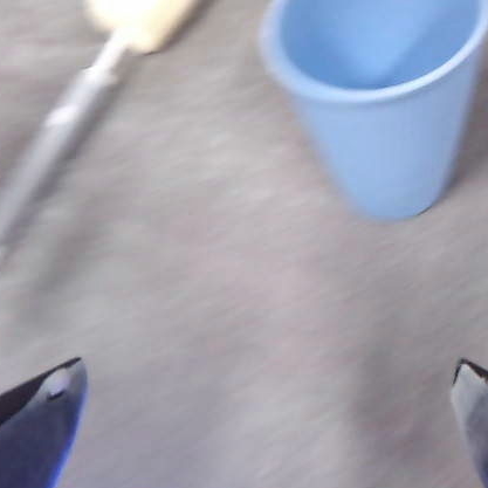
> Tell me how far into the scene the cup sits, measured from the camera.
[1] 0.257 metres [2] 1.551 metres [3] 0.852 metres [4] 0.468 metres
[1] 0.257 metres
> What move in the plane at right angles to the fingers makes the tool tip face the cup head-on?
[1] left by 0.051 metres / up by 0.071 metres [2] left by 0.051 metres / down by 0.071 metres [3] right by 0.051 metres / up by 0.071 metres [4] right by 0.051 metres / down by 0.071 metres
[3] right by 0.051 metres / up by 0.071 metres
